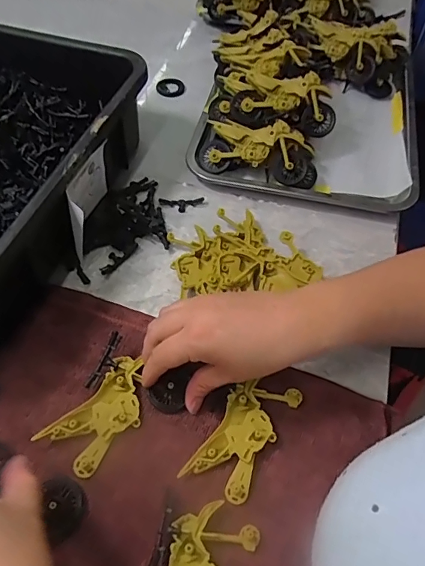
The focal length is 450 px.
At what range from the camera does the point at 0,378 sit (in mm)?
365

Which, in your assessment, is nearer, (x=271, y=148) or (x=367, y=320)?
(x=367, y=320)

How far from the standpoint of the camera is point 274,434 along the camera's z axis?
337mm

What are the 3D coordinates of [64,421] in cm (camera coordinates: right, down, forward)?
(-11.1, 10.5, 33.7)

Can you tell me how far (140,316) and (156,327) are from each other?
76 mm

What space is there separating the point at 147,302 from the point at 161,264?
4.5 cm

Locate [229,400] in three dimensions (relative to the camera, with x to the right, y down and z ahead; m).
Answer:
(0.013, 0.093, 0.351)

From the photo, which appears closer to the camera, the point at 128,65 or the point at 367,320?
the point at 367,320

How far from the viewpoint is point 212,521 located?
31.1 cm

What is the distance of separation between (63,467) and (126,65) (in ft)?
1.340

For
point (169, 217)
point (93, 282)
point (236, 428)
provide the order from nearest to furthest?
point (236, 428), point (93, 282), point (169, 217)

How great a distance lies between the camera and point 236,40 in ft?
1.973

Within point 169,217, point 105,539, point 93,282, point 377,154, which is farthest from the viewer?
point 377,154

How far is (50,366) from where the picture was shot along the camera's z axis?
1.227 ft

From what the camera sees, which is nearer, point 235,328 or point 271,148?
point 235,328

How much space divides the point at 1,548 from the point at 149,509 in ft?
0.442

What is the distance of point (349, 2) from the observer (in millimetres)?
687

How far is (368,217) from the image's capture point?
0.489 metres

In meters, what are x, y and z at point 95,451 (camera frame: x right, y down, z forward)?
(-0.087, 0.126, 0.335)

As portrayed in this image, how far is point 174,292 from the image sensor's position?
16.96 inches

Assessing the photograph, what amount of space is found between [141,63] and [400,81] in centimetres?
37.5

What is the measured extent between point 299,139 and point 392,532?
1.309 ft

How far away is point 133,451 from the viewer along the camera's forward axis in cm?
33.7
